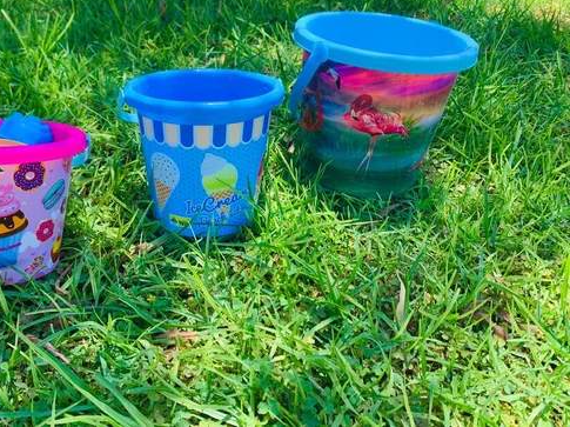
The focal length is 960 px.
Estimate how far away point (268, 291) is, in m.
1.01
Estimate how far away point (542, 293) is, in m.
1.03
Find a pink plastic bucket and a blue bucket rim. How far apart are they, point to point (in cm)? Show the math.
Pink plastic bucket: at (0, 198), depth: about 98.2 cm
Blue bucket rim: at (390, 59), depth: about 107.1 cm
Difference across the image: about 44.0 cm
Depth difference = 107.1 - 98.2 = 8.9 cm
Straight-line distance = sqrt(difference across the image^2 + depth difference^2) = sqrt(44.0^2 + 8.9^2) = 44.9 cm
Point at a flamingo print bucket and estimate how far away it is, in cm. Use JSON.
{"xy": [374, 97], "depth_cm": 110.7}
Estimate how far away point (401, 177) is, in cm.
117.4
